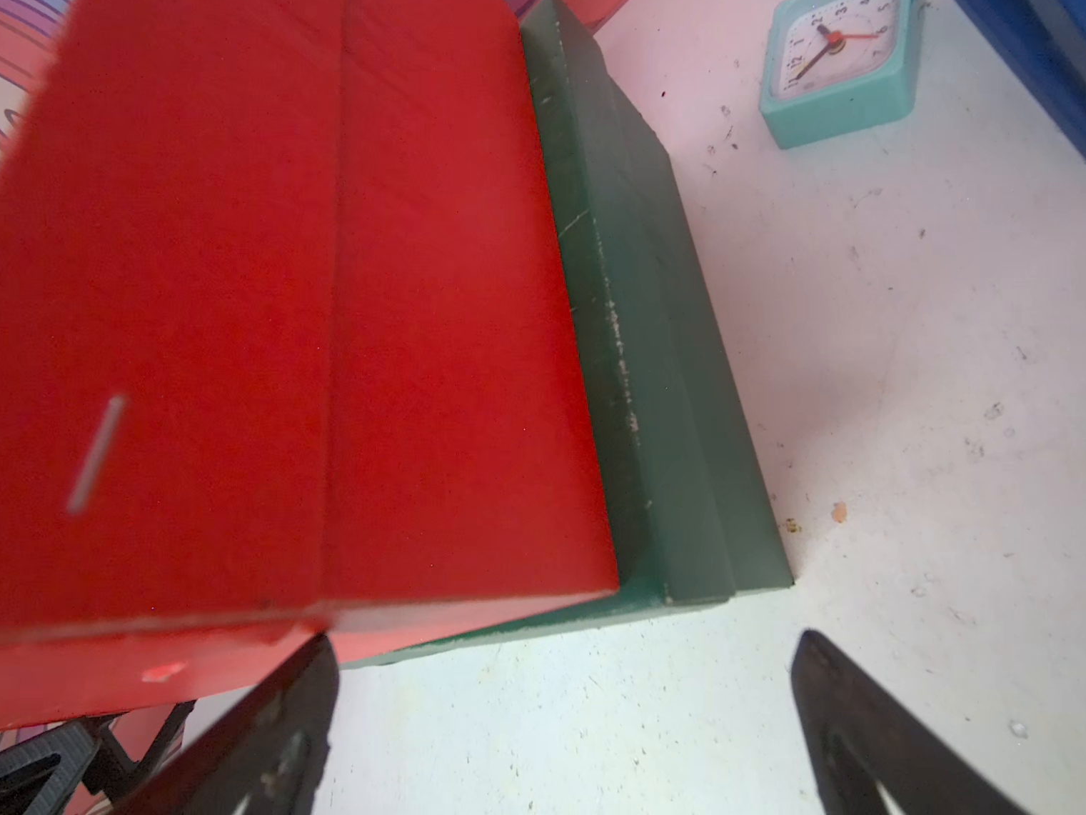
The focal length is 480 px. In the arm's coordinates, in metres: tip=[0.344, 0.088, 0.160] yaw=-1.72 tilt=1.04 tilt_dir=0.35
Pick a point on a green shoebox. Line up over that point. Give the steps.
Green shoebox: at (693, 527)
Where the gripper would land: (793, 633)
Gap right in the image ≈ 0.006 m (as if seen from straight overhead; perspective puts the point's pixel left of the landing spot)
Gap up in the image ≈ 0.029 m
Image right, in the arm's axes = (cos(yaw), sin(yaw)) = (cos(-1.72), sin(-1.72)) = (-0.149, -0.989)
Image up, in the arm's axes = (-sin(yaw), cos(yaw)) = (0.989, -0.149)
Move = gap right * image right + gap up * image up = 0.006 * (-0.149, -0.989) + 0.029 * (0.989, -0.149) = (0.028, -0.010) m
Target = tip + move = (0.344, 0.088) + (0.028, -0.010) = (0.372, 0.078) m
Distance to move = sqrt(0.028^2 + (-0.010)^2) = 0.030 m
Lined up to begin with (within 0.02 m)? 0.030 >= 0.02, so no
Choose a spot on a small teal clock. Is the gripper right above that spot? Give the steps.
Small teal clock: at (841, 72)
Where the gripper would land: (793, 633)
Gap right in the image ≈ 0.068 m
Gap up in the image ≈ 0.221 m
Image right, in the arm's axes = (cos(yaw), sin(yaw)) = (cos(-1.72), sin(-1.72)) = (-0.149, -0.989)
Image up, in the arm's axes = (-sin(yaw), cos(yaw)) = (0.989, -0.149)
Move = gap right * image right + gap up * image up = 0.068 * (-0.149, -0.989) + 0.221 * (0.989, -0.149) = (0.208, -0.100) m
Target = tip + move = (0.344, 0.088) + (0.208, -0.100) = (0.552, -0.012) m
Distance to move = sqrt(0.208^2 + (-0.100)^2) = 0.231 m
Lined up (within 0.02 m)? 0.231 >= 0.02, so no
